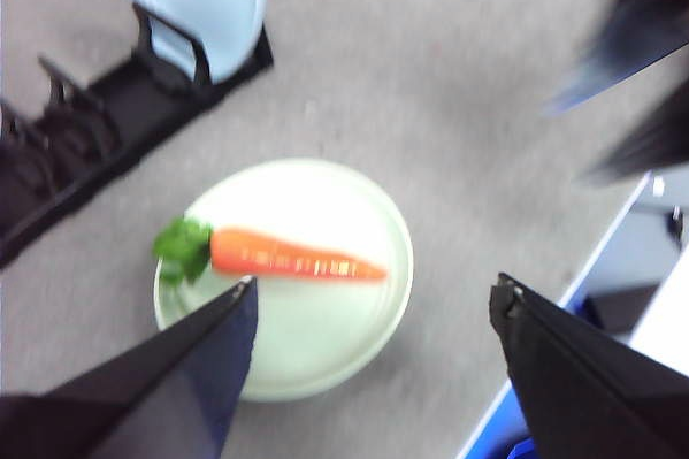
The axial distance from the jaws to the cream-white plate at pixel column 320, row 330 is 22.7 centimetres.
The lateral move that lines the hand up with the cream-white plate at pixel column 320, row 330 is 4.4 centimetres left.
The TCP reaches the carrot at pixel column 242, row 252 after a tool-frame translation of 10.9 centimetres left, 12.7 centimetres down and 26.4 centimetres forward.
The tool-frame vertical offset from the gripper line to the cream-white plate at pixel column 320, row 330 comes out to 17.5 centimetres down.
